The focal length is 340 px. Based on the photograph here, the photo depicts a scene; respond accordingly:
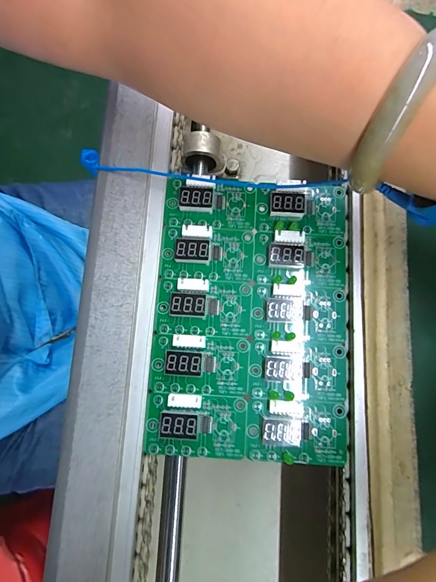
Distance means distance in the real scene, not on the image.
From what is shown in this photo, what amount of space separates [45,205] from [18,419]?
25.1 cm

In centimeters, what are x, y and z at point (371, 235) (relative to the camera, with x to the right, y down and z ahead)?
(9.9, -3.6, 22.0)

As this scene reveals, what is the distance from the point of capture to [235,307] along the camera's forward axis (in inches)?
8.87

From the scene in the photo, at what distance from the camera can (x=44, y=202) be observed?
1.400ft

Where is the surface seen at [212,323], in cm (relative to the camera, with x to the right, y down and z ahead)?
(-0.3, 2.1, 22.3)

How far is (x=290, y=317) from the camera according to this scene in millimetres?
223

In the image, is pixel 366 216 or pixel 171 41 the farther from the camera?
pixel 366 216

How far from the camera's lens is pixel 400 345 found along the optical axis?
206 mm

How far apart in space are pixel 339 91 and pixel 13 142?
4.294ft

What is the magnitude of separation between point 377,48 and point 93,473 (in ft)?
0.80

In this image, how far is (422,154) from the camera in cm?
13.5

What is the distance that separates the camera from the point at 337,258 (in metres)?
0.23

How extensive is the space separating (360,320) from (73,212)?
0.36 metres

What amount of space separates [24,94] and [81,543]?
52.17 inches

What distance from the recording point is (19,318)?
1.046 ft

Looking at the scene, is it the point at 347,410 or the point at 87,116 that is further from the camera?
the point at 87,116

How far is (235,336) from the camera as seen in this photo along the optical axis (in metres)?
0.22

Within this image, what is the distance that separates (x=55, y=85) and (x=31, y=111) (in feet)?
0.39

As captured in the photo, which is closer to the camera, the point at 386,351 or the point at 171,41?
the point at 171,41

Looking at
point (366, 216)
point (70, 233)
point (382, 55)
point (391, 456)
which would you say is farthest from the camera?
point (70, 233)

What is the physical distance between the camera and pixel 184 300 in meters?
0.22

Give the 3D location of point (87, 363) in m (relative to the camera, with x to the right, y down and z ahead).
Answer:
(-0.078, 0.044, 0.206)

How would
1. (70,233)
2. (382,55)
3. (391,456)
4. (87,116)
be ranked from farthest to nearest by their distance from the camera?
(87,116) → (70,233) → (391,456) → (382,55)
